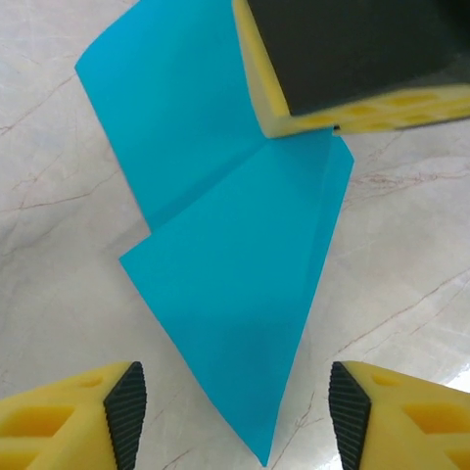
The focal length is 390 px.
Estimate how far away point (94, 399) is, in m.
0.07
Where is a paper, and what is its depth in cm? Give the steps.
Pixel: (240, 206)
Edge pixels: (132, 279), (342, 141)
Apparent span = sqrt((342 - 132)**2 + (279 - 141)**2) = 251 px
Physical span ~ 10.8 cm
Distance = focal length * physical span / apparent span = 390 * 10.8 / 251 = 16.8 cm
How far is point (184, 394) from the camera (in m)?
0.15
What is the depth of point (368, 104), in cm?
8.0
